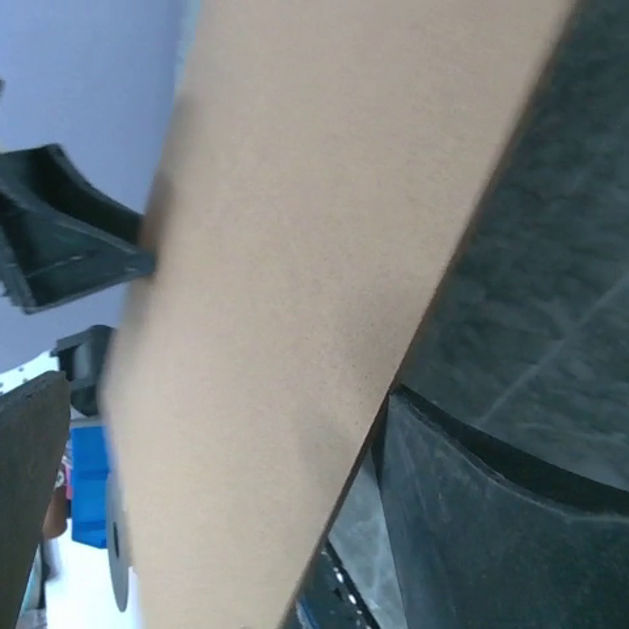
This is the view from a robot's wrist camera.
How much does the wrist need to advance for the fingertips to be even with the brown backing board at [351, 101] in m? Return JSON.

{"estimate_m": 0.07}

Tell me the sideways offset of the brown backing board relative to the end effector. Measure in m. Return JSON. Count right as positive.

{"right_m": 0.04}

